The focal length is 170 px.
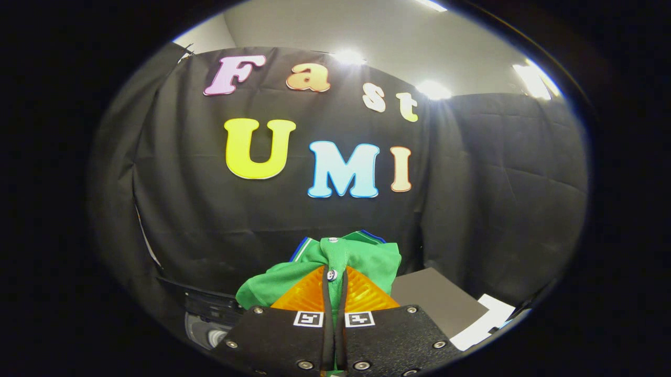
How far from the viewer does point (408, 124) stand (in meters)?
0.931

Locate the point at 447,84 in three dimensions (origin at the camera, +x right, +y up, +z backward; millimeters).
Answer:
(1175, 1390, -1174)

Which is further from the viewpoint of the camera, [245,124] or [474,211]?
[474,211]

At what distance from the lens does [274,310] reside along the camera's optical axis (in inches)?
2.50

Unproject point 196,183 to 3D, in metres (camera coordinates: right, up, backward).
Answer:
(-0.608, 0.061, -0.540)

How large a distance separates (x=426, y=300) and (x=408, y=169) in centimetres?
82.4

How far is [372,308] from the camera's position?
75 mm

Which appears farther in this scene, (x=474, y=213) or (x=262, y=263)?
(x=474, y=213)

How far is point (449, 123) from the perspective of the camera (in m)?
0.908

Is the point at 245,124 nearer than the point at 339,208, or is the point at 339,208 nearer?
the point at 245,124

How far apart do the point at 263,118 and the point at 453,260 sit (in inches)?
54.35

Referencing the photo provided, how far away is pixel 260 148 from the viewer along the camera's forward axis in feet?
2.186

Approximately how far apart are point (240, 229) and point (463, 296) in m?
0.863

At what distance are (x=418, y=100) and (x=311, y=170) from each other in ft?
3.165

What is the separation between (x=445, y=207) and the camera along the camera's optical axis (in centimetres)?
92.0

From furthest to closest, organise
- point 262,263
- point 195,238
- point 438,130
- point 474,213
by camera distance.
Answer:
point 438,130, point 474,213, point 262,263, point 195,238

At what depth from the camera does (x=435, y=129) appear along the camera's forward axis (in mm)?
992

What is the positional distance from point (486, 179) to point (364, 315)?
3.584 feet

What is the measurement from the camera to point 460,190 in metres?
0.861

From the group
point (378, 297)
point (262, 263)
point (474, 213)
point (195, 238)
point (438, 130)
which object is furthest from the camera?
point (438, 130)

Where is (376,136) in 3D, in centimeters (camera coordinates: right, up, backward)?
(19.7, 36.1, -85.0)

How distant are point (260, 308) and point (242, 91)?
89.6cm

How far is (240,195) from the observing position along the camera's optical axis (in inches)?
25.69
